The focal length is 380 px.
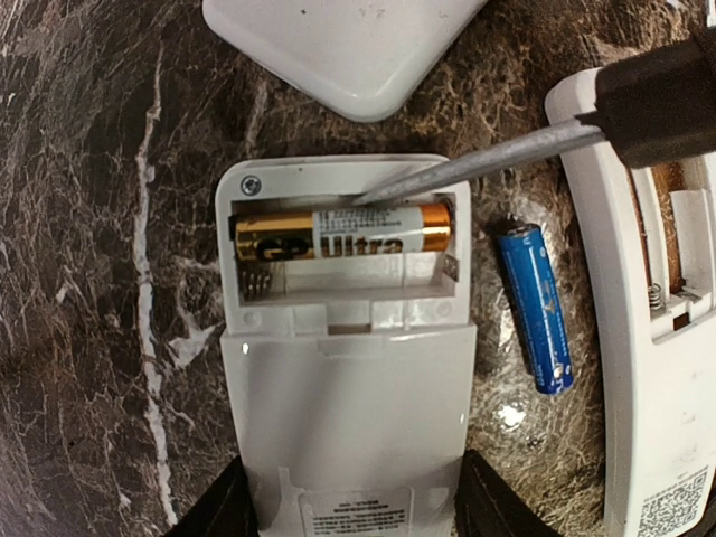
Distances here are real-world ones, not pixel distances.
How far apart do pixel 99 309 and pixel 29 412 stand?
0.088 meters

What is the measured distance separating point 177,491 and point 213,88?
0.138 metres

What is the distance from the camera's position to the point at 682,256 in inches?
2.75

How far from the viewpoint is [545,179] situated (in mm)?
82

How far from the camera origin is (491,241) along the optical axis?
0.087 meters

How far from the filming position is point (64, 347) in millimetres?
114

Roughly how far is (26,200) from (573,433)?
0.199 meters

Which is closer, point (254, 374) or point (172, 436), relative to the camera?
point (254, 374)

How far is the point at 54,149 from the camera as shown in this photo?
9.8 cm

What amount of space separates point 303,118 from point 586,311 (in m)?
0.087

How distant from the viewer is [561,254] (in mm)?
85

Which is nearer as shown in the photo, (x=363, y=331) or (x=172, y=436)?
(x=363, y=331)

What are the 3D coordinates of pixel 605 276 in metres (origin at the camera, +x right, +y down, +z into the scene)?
(0.057, 0.002, 0.072)

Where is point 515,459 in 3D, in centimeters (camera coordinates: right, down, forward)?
(5.0, 5.7, 9.8)

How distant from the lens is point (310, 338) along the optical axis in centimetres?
7.6

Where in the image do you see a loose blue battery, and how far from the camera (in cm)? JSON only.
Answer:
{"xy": [536, 304], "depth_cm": 8.0}

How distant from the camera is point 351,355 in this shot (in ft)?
0.252

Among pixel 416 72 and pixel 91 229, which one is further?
pixel 91 229

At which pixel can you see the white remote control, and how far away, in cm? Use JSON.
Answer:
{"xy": [347, 392], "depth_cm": 7.8}
